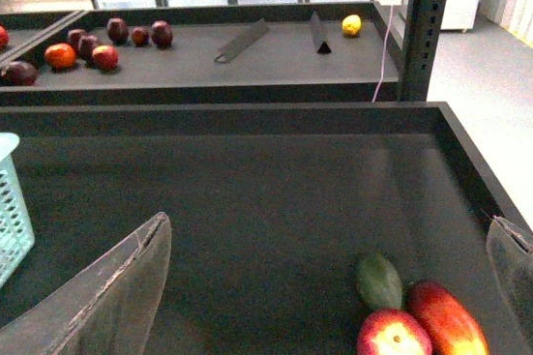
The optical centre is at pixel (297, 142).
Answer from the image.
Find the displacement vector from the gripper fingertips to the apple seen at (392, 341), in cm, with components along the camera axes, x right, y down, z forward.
9.6, 19.5, 31.7
